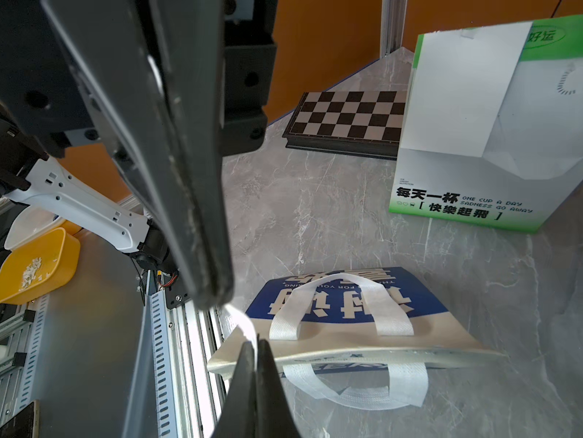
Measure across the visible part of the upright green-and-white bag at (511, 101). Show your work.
Actual span ≈ 26.5 cm
Endpoints: (493, 226), (523, 21)
Span in the image = √((523 − 493)² + (226 − 21)²) = 207 px
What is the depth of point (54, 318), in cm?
66.2
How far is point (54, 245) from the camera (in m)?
0.767
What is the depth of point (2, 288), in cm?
71.8
